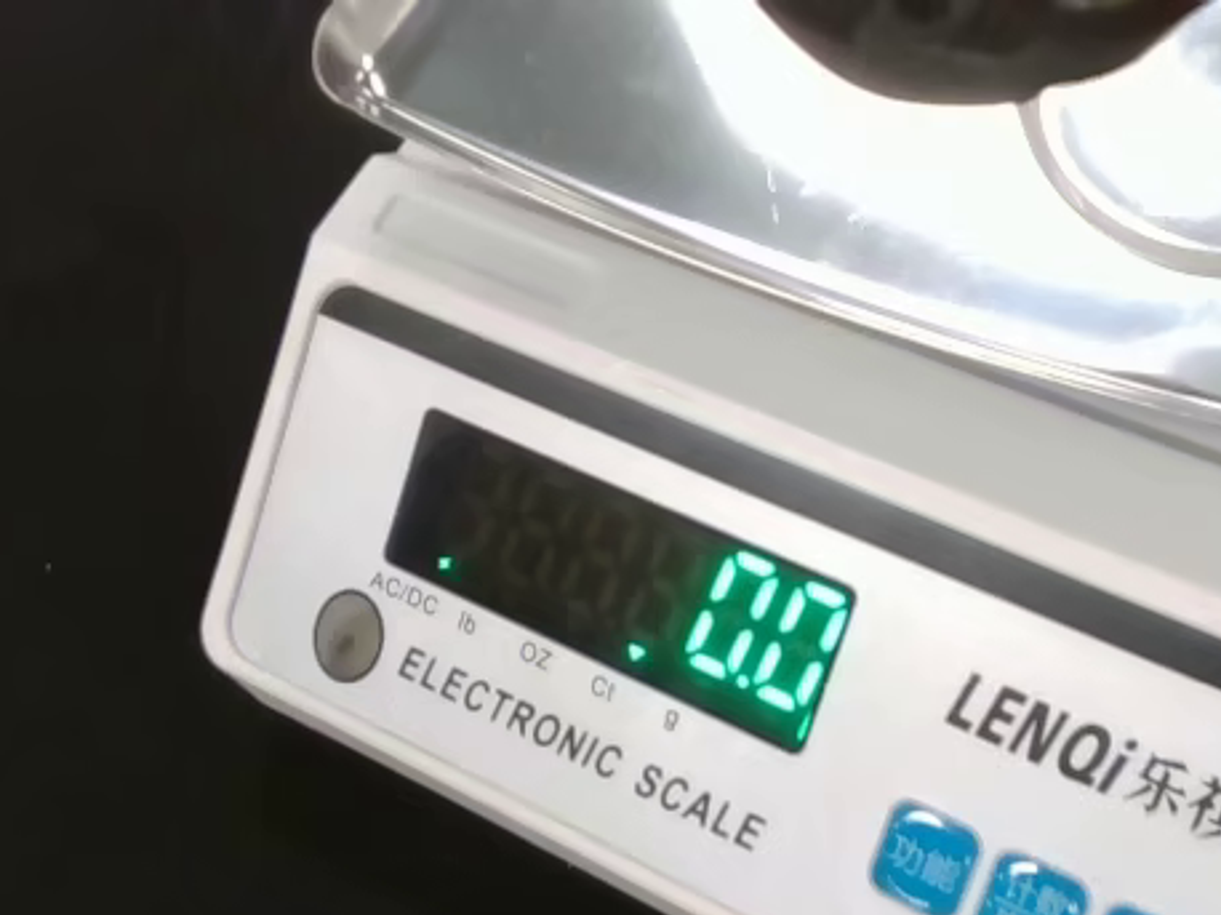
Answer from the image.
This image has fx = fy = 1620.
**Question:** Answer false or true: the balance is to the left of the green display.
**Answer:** false

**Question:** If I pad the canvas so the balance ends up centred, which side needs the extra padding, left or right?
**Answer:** right

